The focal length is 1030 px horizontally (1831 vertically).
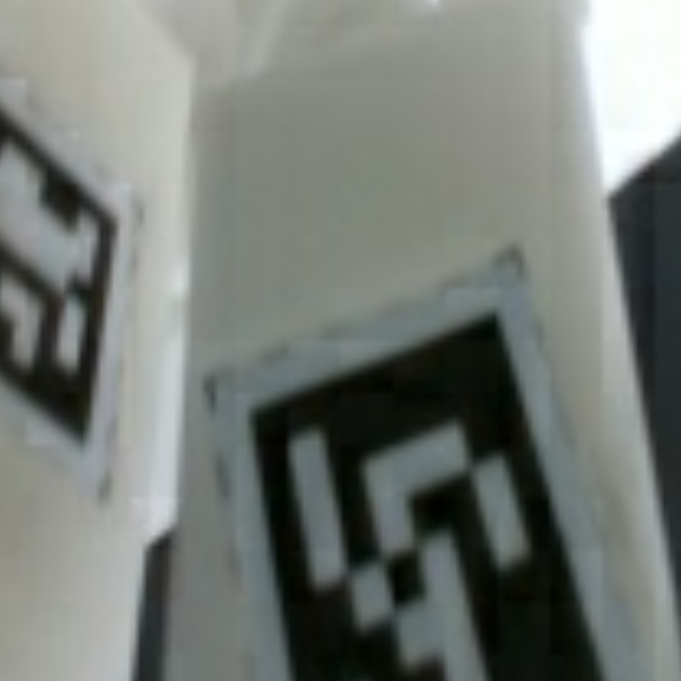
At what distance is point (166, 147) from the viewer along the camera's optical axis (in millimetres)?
141

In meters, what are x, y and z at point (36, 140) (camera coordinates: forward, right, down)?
(0.125, -0.037, -0.014)

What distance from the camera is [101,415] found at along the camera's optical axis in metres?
0.121

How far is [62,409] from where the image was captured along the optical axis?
117 millimetres

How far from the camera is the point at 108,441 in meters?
0.121

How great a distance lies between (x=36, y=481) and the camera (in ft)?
0.370

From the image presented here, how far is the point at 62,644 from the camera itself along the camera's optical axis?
109mm

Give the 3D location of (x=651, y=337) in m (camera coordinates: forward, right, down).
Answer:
(0.221, 0.067, 0.000)

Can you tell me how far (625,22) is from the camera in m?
0.156

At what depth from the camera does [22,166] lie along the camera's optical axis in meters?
0.123

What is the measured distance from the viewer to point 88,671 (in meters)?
0.111

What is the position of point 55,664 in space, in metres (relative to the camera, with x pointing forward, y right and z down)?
(0.109, -0.030, 0.019)
